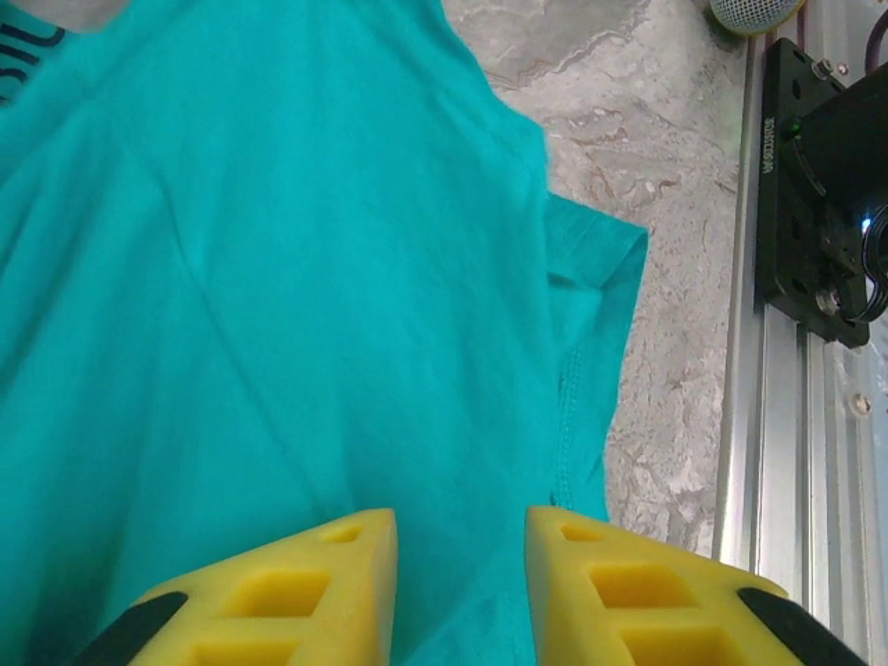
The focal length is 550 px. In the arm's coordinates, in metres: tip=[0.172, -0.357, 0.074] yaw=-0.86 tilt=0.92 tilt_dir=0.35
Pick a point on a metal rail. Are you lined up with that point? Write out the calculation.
Metal rail: at (781, 444)
Spot straight below the gripper: (374, 544)
Offset right in the picture ≈ 0.181 m
Offset up in the picture ≈ 0.041 m
Picture right, in the arm's axes = (cos(yaw), sin(yaw)) = (cos(-0.86), sin(-0.86)) = (0.652, -0.758)
Picture up, in the arm's axes = (-sin(yaw), cos(yaw)) = (0.758, 0.652)
Move = offset right × picture right + offset up × picture up = 0.181 × (0.652, -0.758) + 0.041 × (0.758, 0.652) = (0.149, -0.110) m
Target = tip + move = (0.172, -0.357) + (0.149, -0.110) = (0.321, -0.467) m
Length of the move = √(0.149² + (-0.110)²) = 0.185 m
Lined up (within 0.02 m)? 0.185 ≥ 0.02, so no
